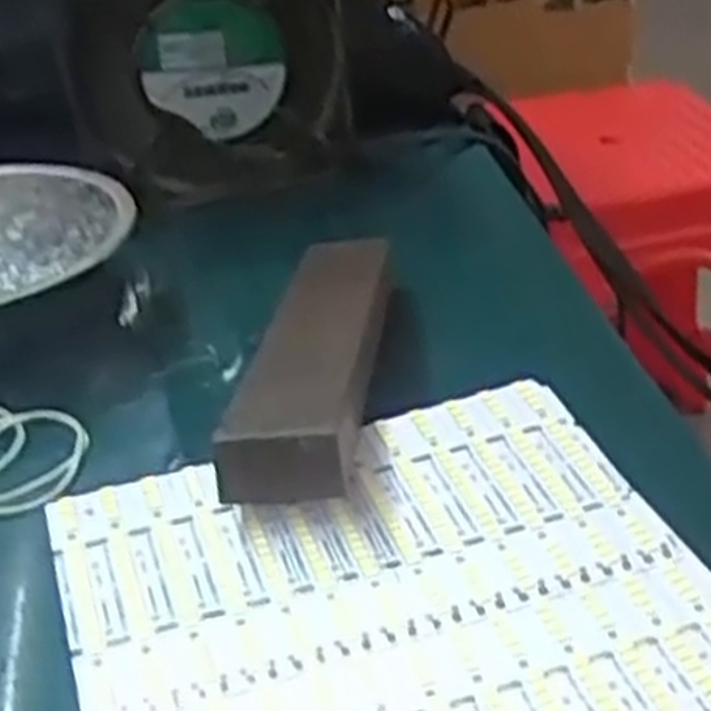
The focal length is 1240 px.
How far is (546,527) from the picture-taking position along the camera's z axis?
305 mm

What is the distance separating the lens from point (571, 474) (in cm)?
32.4

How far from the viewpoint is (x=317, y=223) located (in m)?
0.508

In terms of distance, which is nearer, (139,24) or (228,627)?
(228,627)

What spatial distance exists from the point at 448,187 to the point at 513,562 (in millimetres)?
293

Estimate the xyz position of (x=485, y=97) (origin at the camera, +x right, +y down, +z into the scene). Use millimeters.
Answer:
(68, -135, 650)

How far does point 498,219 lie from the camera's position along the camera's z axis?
0.533 m

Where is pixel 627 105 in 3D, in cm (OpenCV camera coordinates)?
(28.8, -26.5, 130.3)

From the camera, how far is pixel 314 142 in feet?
1.836

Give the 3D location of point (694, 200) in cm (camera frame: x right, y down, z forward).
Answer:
(31.1, -14.3, 112.4)

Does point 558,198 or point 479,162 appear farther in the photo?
point 558,198

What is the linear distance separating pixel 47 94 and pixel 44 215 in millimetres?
93

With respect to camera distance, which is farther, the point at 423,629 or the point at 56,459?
the point at 56,459

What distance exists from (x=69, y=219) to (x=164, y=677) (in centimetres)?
27.3

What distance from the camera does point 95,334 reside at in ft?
1.486

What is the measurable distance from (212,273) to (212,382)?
7.8 centimetres

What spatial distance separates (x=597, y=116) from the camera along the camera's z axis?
1.265 m

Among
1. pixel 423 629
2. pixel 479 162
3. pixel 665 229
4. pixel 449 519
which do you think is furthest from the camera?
pixel 665 229

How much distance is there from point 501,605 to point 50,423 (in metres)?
0.192

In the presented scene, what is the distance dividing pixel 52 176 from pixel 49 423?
0.133 m

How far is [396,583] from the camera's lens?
0.964 ft

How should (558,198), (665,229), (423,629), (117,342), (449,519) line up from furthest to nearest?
(665,229) → (558,198) → (117,342) → (449,519) → (423,629)

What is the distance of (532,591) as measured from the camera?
286mm
